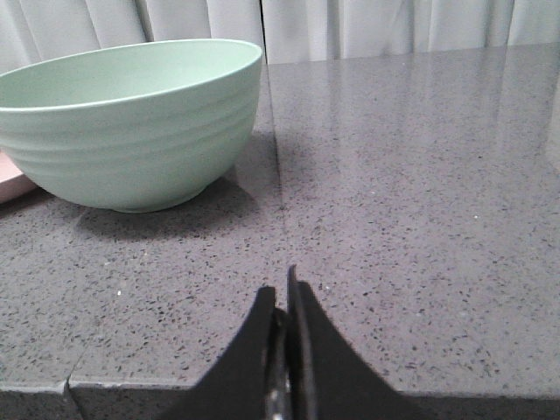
The lateral shift required before the jaws line up with the bowl at (131, 122) is 0.082 meters left.
For the jaws to point directly at the bowl at (131, 122), the camera frame direction is up.
Measured from the camera, the bowl at (131, 122) is 0.232 meters away.
